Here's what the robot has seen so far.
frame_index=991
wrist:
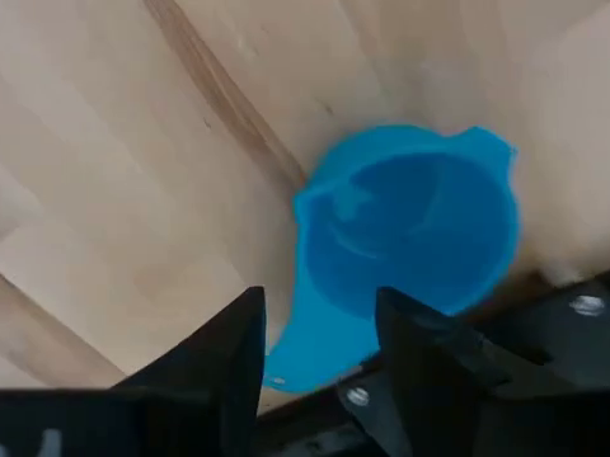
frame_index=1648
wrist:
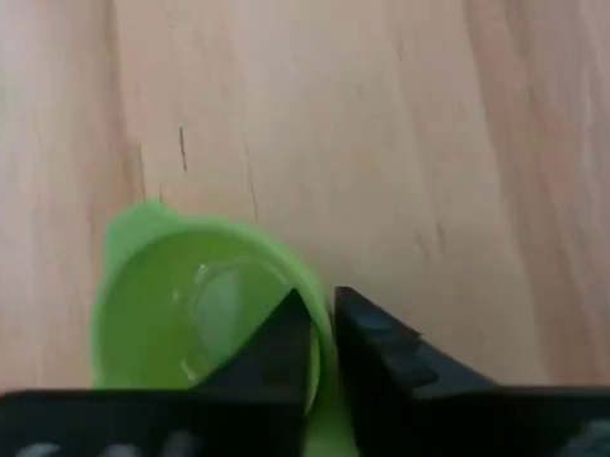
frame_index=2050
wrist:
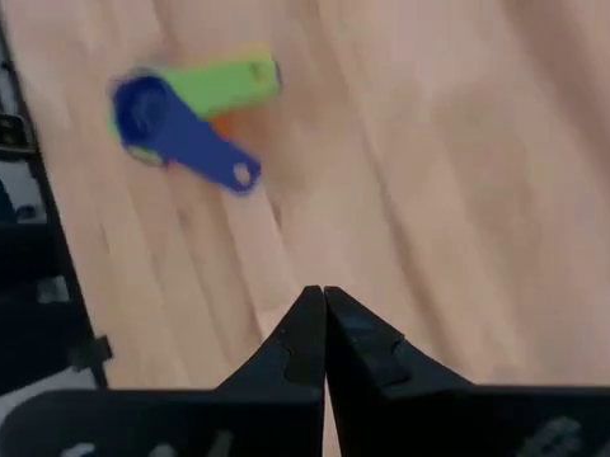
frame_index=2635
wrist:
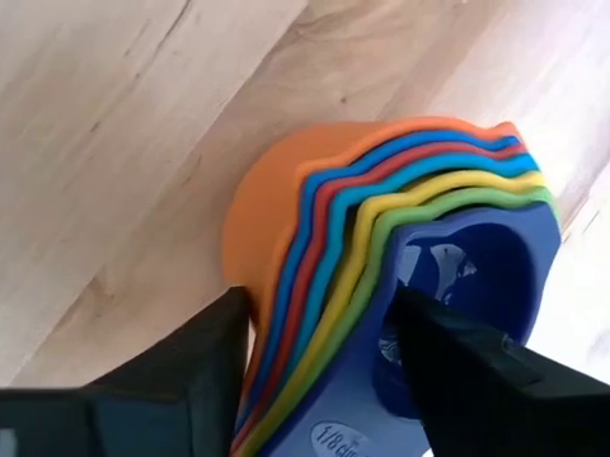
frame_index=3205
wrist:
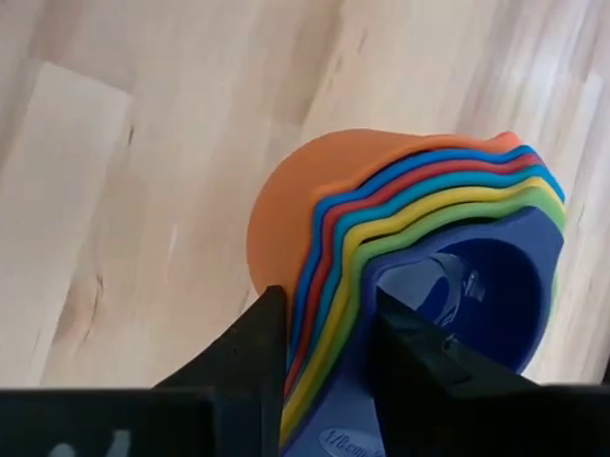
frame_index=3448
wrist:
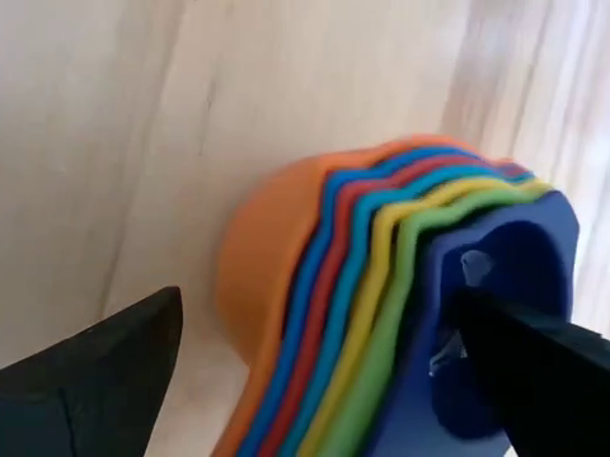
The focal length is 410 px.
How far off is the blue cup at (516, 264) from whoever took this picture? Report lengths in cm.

10.4 cm.

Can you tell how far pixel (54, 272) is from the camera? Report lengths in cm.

10.8 cm.

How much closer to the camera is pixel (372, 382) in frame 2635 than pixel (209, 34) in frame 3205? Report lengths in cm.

13.5 cm.

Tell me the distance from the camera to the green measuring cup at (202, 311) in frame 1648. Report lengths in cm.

12.4 cm.

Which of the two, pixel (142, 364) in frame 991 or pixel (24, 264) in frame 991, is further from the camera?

Pixel (142, 364) in frame 991.

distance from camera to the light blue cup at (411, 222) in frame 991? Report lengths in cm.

17.2 cm.

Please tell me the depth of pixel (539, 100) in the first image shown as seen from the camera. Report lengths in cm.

15.5 cm.

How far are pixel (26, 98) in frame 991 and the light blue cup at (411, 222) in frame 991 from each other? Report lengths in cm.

15.4 cm.

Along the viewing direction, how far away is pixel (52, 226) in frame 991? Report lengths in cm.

17.3 cm.

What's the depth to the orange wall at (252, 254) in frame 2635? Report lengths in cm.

10.5 cm.

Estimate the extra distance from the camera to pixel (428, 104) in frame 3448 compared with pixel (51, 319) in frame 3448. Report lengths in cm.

6.4 cm.

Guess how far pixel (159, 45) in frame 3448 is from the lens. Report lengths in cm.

11.5 cm.

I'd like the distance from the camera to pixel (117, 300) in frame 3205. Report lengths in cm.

21.1 cm.

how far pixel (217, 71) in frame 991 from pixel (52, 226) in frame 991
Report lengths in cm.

9.9 cm.

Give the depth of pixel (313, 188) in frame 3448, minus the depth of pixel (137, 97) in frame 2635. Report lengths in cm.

-2.4 cm.

